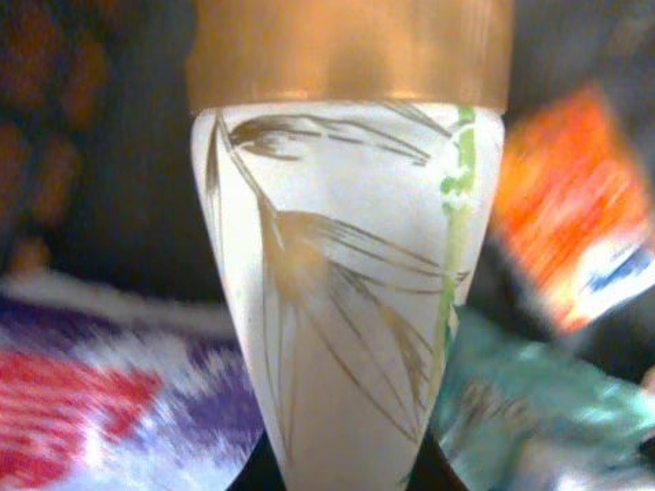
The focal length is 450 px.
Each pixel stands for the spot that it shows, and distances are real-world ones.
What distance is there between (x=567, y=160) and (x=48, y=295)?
0.174 meters

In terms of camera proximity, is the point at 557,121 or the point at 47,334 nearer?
the point at 47,334

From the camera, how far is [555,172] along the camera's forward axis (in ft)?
0.488

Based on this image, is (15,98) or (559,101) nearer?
(15,98)

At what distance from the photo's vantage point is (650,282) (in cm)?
15.2

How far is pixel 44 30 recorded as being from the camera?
5.25 inches

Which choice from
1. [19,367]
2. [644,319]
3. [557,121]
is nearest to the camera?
[19,367]

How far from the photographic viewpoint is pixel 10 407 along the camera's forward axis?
126 mm

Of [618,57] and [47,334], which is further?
[618,57]

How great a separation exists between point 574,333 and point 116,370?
0.164 metres

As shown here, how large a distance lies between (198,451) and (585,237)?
0.466ft

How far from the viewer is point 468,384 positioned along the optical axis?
16.1cm

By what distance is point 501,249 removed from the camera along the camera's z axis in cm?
15.8

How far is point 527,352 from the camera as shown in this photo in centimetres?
16.7

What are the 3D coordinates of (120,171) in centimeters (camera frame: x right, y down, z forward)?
(-7.8, -2.8, 17.2)

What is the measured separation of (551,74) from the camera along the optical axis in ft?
0.544

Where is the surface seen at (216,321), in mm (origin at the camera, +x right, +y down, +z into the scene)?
(-34, 23, 140)

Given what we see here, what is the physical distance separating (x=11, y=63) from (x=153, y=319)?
0.081m

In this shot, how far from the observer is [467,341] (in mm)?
169

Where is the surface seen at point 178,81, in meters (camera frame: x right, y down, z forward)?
(-0.055, -0.060, 0.168)

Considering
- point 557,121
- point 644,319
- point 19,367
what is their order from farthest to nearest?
1. point 644,319
2. point 557,121
3. point 19,367

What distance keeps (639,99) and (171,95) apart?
0.179 metres

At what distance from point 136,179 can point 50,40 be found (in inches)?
2.05
